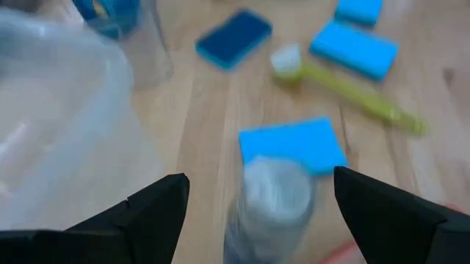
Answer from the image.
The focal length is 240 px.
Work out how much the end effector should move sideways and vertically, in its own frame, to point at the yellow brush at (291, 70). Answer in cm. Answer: 5.5 cm to the right; 3.1 cm up
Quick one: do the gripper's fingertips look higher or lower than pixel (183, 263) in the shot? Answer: higher
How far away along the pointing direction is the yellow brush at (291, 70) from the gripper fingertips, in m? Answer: 0.204 m
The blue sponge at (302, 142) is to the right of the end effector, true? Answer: yes
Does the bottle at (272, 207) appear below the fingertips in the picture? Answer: yes
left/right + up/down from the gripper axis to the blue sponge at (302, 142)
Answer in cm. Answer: 6.0 cm to the right; 3.9 cm down
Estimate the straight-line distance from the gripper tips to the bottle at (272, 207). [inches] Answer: 1.2 in
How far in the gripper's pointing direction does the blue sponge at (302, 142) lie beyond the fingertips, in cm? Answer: 13.9 cm
